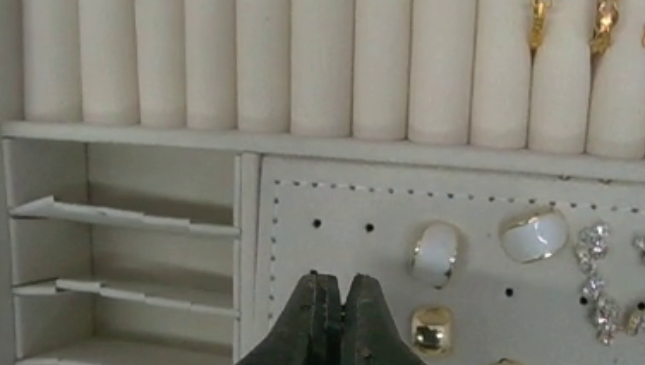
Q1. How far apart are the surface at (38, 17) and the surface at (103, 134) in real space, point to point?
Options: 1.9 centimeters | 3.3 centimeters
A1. 3.3 centimeters

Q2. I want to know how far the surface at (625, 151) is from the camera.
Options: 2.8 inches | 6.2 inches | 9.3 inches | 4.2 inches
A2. 6.2 inches

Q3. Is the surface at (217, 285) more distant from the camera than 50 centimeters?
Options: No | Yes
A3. No

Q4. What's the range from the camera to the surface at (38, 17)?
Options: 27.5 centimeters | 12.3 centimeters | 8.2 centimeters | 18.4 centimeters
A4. 18.4 centimeters

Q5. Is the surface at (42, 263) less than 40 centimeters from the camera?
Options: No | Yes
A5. Yes

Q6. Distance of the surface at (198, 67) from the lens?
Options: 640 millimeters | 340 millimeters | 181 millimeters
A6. 181 millimeters

